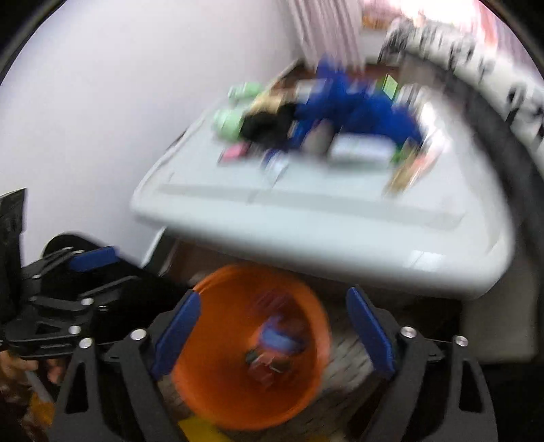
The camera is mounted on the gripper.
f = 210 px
| the spot at 250,361 camera depth | 44.2 cm. |
| measured depth of the spot at 115,158 | 48.8 cm. |
| the spot at 246,135 depth | 28.0 cm. |
| camera proximity the spot at 448,265 vs the spot at 208,294 | The spot at 448,265. |
| camera range to the spot at 224,85 | 83.7 cm. |
| range to the spot at 367,376 | 36.4 cm. |
| the spot at 367,376–the spot at 224,85 distance | 127.6 cm. |
